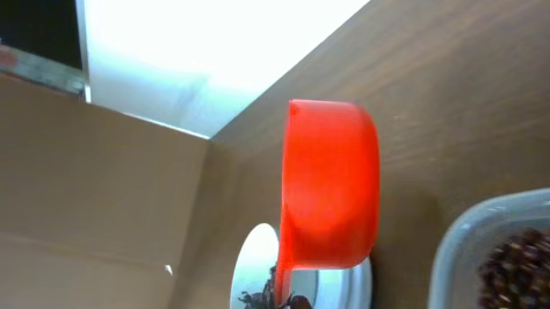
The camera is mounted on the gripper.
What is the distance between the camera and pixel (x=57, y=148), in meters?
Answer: About 1.044 m
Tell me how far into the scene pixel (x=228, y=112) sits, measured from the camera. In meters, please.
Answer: About 0.970 m
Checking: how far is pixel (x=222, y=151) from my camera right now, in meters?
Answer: About 1.022 m
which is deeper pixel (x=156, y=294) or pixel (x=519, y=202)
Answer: Pixel (x=156, y=294)
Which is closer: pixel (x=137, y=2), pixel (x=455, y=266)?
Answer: Pixel (x=455, y=266)
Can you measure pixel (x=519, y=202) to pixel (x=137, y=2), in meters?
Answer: About 0.631 m
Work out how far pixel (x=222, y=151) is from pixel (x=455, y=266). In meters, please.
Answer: About 0.871 m
